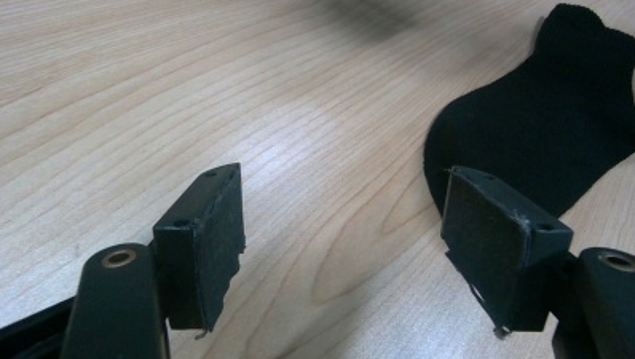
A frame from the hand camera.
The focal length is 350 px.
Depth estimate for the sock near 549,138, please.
Roughly 0.193 m
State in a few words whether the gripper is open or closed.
It is open.
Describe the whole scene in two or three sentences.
A black sock lies on a light wood-grain surface, toward the upper right. Two dark gripper fingers reach in from the lower left and lower right, and the right one overlaps part of the sock in the view.
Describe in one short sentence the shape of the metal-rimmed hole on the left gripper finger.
The hole is round, appearing as an oval from this angle.
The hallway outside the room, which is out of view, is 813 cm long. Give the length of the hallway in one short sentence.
The hallway is 813 cm long.
